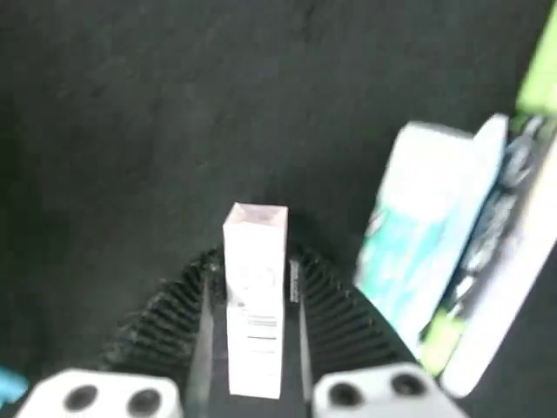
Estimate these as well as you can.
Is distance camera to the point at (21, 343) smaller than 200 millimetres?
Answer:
Yes.
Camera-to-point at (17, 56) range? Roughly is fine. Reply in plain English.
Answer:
Its depth is about 112 millimetres.
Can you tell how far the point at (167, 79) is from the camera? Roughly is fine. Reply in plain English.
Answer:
Depth: 114 millimetres.
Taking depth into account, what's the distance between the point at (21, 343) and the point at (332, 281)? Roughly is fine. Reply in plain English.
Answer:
I get 129 millimetres.
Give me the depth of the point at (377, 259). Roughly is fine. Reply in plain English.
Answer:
The point at (377, 259) sits about 127 millimetres away.
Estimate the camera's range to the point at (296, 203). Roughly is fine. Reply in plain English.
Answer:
I'd estimate 128 millimetres.
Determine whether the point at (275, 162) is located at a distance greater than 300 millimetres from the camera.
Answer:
No.
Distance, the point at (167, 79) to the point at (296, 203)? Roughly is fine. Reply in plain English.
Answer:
approx 54 millimetres
